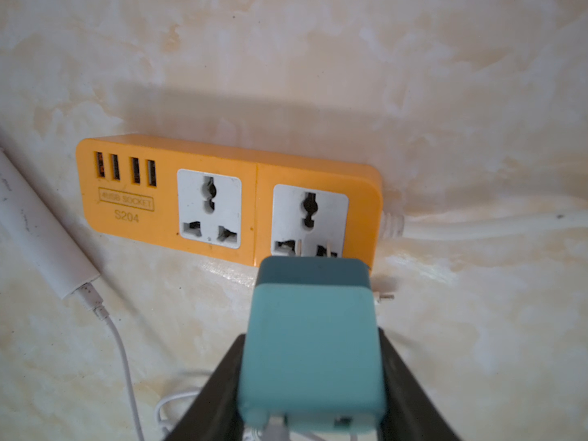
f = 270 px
Comparing closeness to the camera, which of these claims is a mistake: the orange power strip is nearer or the teal charger plug is nearer?
=> The orange power strip is nearer
Moving at the same steady speed straight from the camera, which could the gripper reach last, the orange power strip or the teal charger plug?
=> The orange power strip
